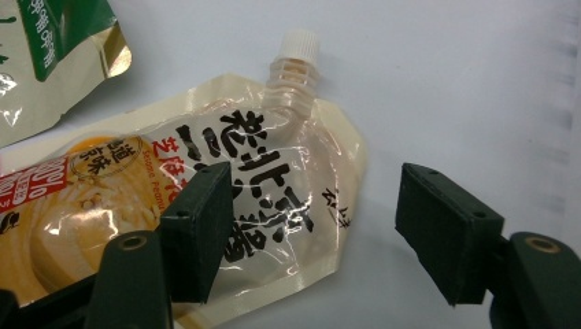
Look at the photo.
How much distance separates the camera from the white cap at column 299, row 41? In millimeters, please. 144
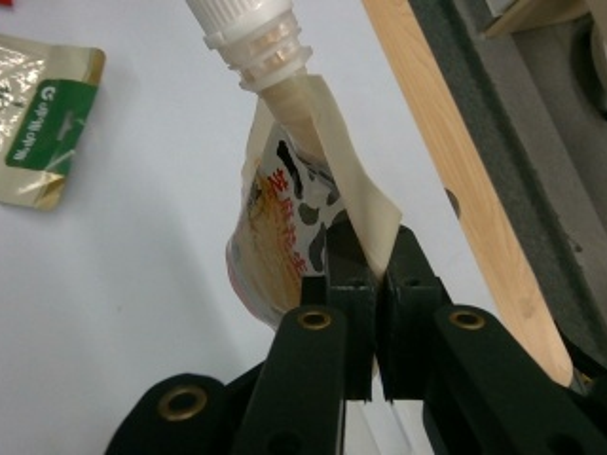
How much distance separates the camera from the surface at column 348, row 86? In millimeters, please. 424
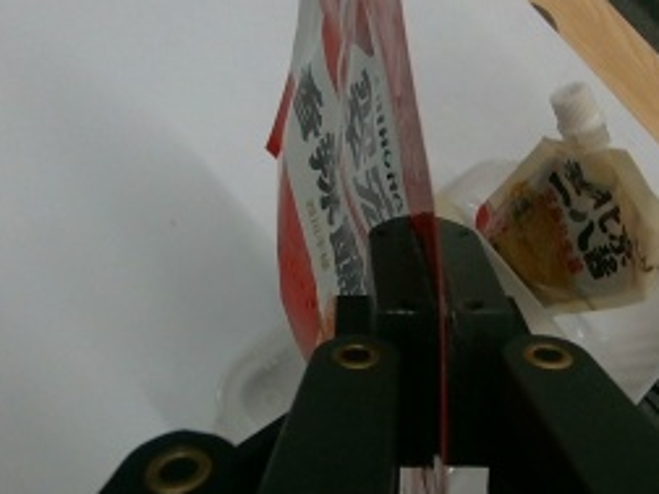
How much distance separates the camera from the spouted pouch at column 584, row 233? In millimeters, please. 274
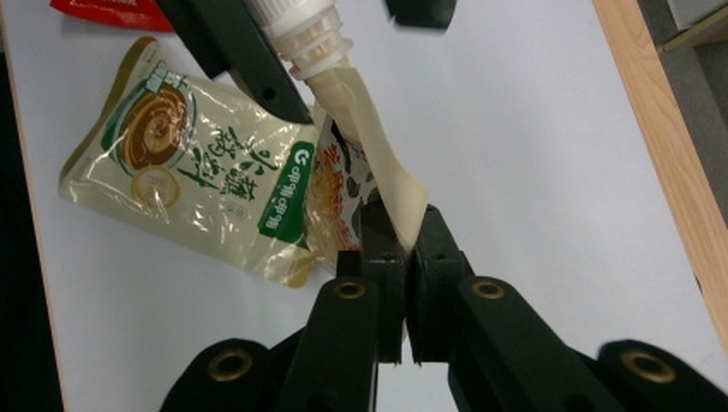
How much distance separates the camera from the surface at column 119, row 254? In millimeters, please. 241
